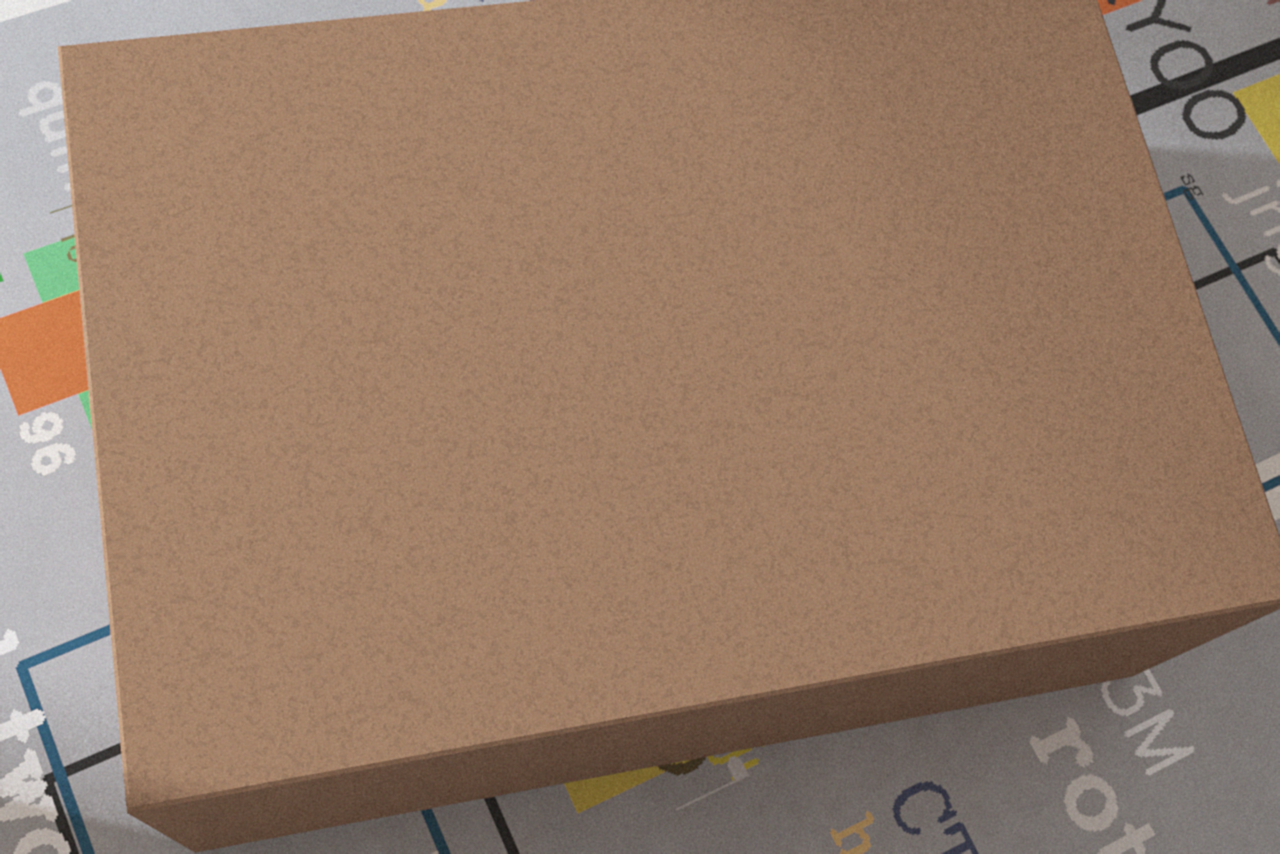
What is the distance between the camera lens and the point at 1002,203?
342 millimetres

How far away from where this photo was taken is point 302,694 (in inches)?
11.32

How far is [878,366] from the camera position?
12.78 inches

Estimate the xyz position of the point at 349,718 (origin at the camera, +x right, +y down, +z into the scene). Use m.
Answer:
(-0.054, 0.054, 0.287)

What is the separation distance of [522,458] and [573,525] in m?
0.017

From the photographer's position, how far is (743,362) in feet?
1.054

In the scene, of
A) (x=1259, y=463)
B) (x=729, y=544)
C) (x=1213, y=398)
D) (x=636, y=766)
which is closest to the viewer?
(x=729, y=544)

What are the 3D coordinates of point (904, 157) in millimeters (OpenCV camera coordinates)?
(58, -59, 343)

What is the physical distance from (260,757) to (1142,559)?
17.8 cm

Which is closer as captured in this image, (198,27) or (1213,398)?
(1213,398)

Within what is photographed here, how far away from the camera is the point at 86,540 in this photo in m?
0.377

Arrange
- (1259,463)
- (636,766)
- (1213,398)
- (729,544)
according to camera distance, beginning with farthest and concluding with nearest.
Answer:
(1259,463)
(636,766)
(1213,398)
(729,544)

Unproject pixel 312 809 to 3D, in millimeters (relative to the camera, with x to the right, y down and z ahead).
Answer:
(-68, 80, 324)

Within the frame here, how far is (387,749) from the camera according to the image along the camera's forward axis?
0.286 m

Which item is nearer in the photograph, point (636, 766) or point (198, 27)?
point (636, 766)

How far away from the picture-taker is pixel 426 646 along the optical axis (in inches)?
11.54

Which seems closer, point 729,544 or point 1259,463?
point 729,544

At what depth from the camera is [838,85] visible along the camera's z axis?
13.66 inches

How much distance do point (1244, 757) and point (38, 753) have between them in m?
0.294

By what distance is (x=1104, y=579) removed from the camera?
0.314 metres

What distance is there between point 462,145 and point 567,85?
0.090 feet

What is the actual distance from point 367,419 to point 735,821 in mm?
140

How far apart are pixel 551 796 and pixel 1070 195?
0.183 meters
